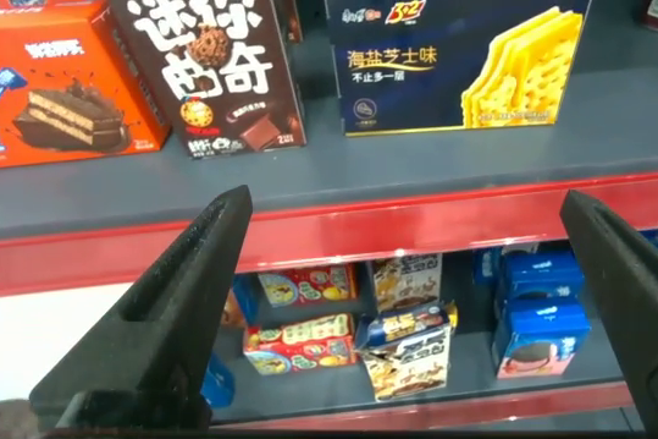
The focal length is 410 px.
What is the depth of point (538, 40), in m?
0.259
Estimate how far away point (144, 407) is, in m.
0.064
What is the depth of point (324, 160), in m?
0.291
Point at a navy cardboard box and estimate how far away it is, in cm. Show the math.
Pixel: (455, 60)
Edges: (335, 67), (570, 67)
Apparent size = 570 - 335 = 235 px
Real size ≈ 15.9 cm
Depth = focal length · real size / apparent size = 410 · 15.9 / 235 = 27.7 cm
